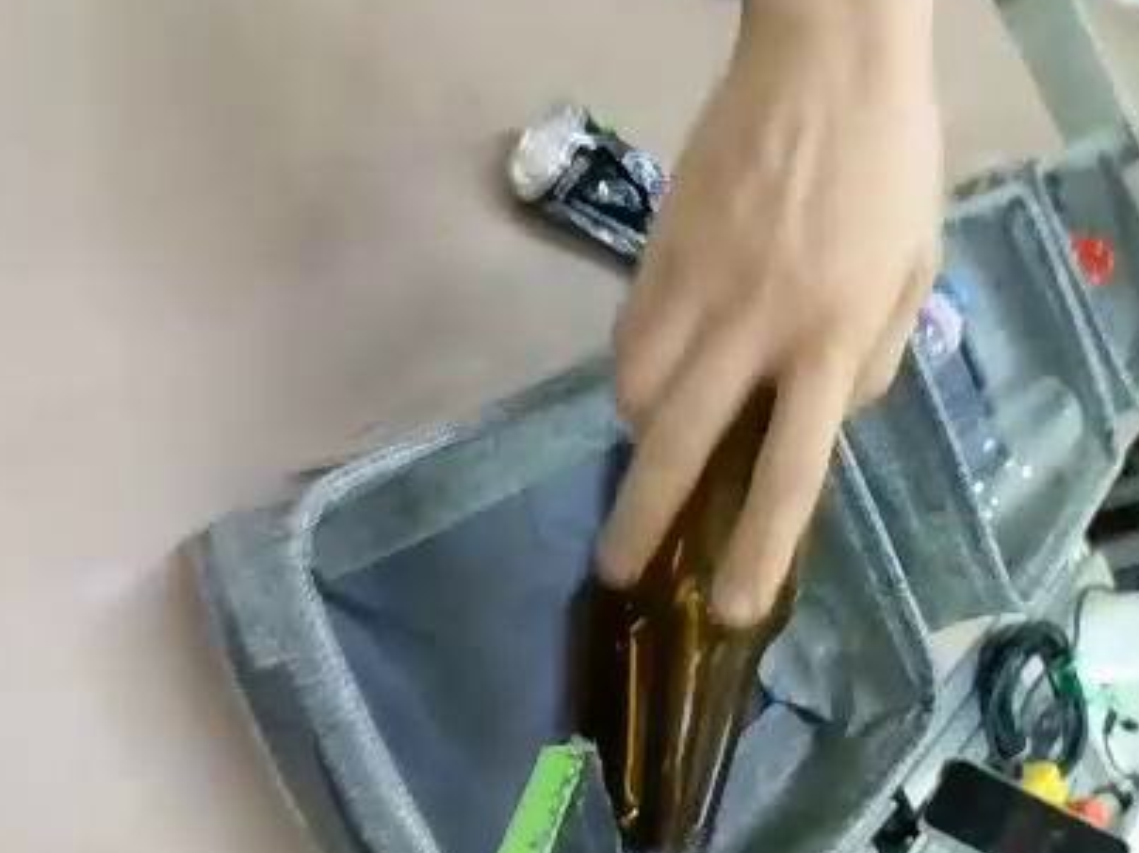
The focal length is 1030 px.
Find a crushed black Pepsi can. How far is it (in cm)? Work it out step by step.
Pixel: (577, 170)
Edge pixels: (561, 225), (618, 137)
Apparent span = sqrt((618 - 561)^2 + (225 - 137)^2) = 105 px
Real span ≈ 5.0 cm
Depth = focal length * real span / apparent span = 1030 * 5.0 / 105 = 49.0 cm
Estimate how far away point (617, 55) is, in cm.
57.1
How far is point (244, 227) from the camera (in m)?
0.378
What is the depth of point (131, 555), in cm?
31.9
